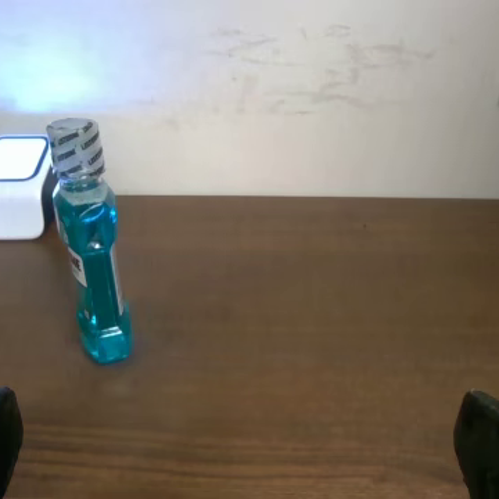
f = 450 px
[request] The bottle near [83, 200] is to the right of the end effector, true? Reply YES or NO.
[reply] NO
[request] Robot self-check: advance 40 cm in gripper direction; still short of the bottle? Reply YES or NO.
[reply] NO
